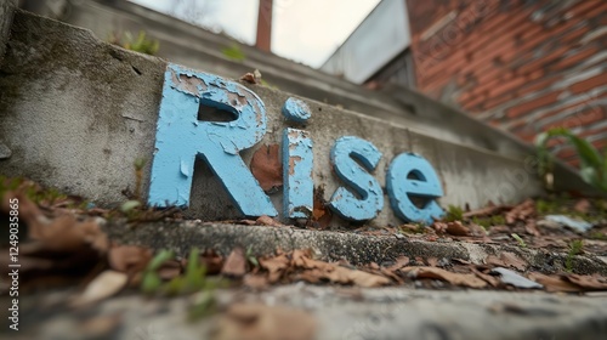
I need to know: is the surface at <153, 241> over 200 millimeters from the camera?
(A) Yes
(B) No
(A)
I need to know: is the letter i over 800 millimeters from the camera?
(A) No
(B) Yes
(A)
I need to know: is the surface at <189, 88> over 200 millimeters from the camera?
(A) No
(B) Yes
(B)
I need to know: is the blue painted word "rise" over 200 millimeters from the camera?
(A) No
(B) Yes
(B)
